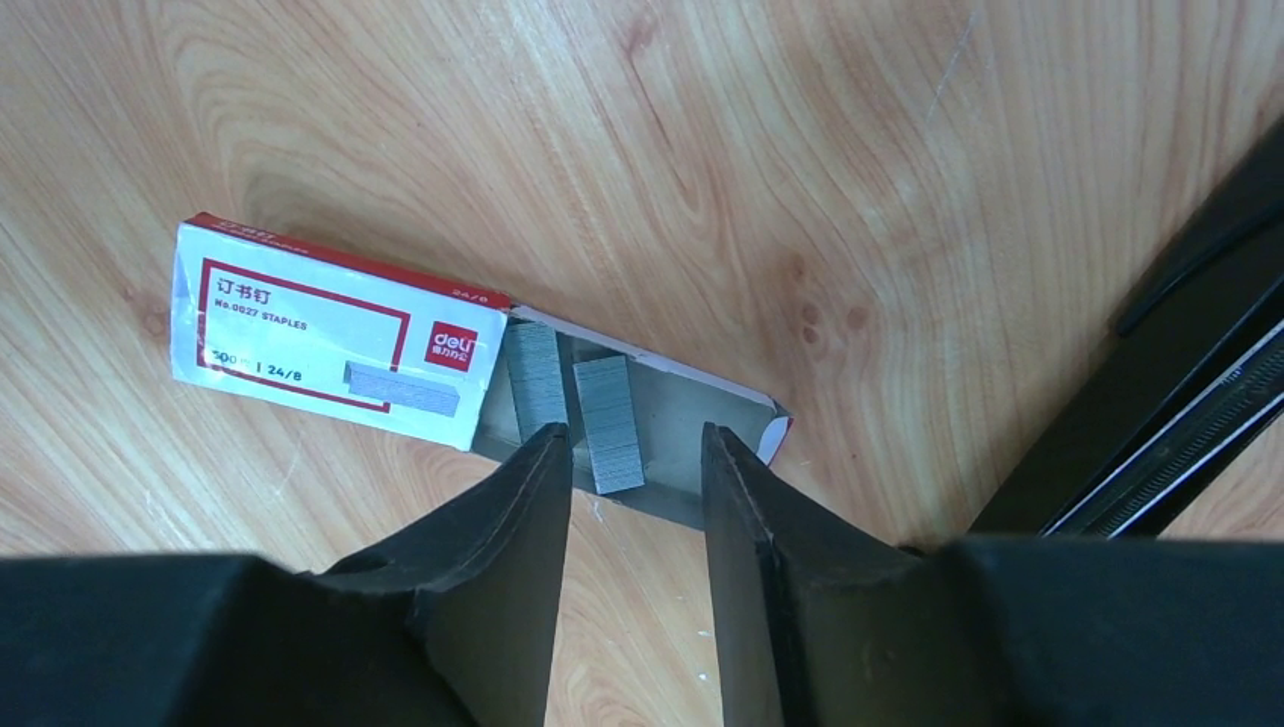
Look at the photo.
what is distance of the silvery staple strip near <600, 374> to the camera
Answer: 155 millimeters.
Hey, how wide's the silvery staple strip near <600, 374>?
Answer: 12 millimeters.
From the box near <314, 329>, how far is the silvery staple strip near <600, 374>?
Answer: 63 millimeters.
